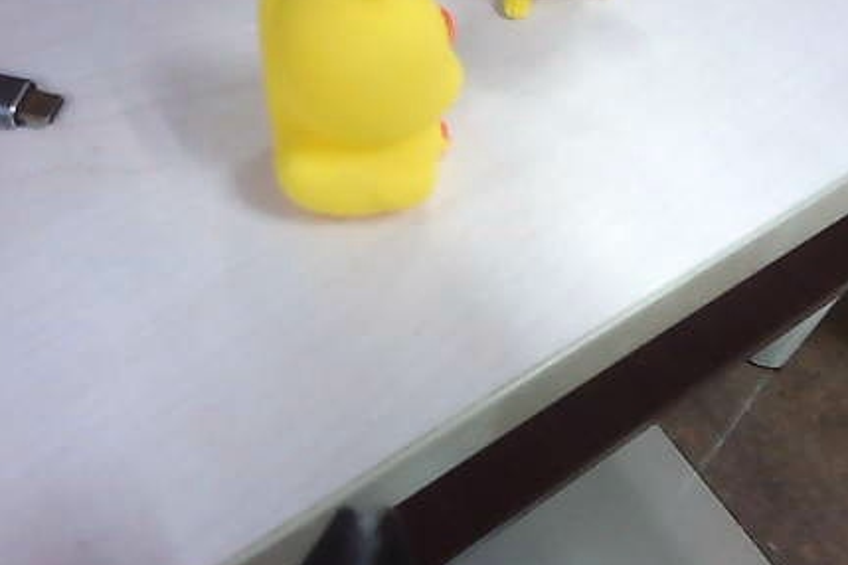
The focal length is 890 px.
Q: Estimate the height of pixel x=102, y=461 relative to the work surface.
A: approximately 0.0 centimeters
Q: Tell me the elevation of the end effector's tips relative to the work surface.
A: approximately 5.9 centimeters
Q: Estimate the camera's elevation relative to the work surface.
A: approximately 15.7 centimeters
